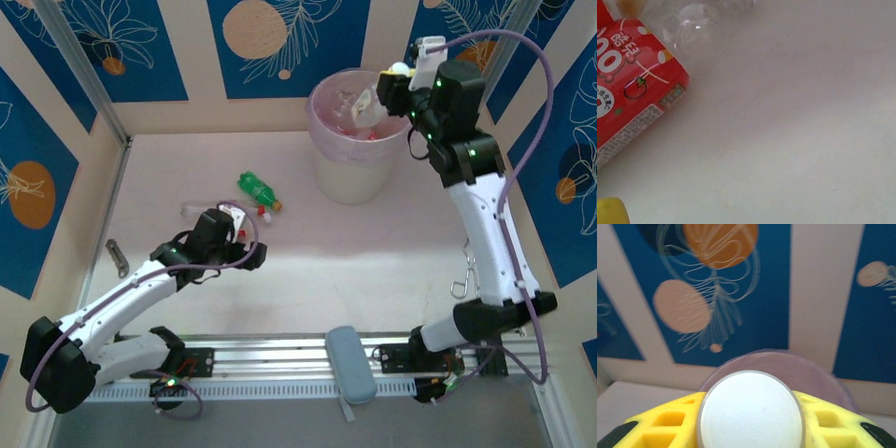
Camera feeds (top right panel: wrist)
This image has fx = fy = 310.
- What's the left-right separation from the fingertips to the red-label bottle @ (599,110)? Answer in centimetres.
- 9.5 cm to the left
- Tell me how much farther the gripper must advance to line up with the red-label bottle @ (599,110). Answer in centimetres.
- 7.2 cm
